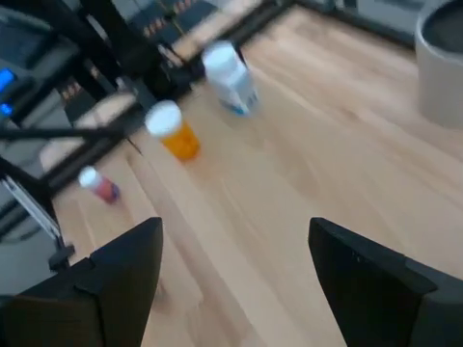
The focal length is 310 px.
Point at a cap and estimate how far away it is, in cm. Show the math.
Pixel: (164, 116)
Edge pixels: (146, 127), (180, 110)
Size in the image = √((180 − 146)² + (127 − 110)²) = 38 px
True size ≈ 4.5 cm
Distance = focal length × true size / size in the image = 310 × 4.5 / 38 = 36.7 cm
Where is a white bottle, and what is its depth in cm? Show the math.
Pixel: (228, 75)
Edge pixels: (210, 46), (250, 112)
Size in the image = √((250 − 210)² + (112 − 46)²) = 77 px
True size ≈ 9.5 cm
Distance = focal length × true size / size in the image = 310 × 9.5 / 77 = 38.2 cm
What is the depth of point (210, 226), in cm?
34.8
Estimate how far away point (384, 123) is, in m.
0.49
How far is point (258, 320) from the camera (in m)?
0.28
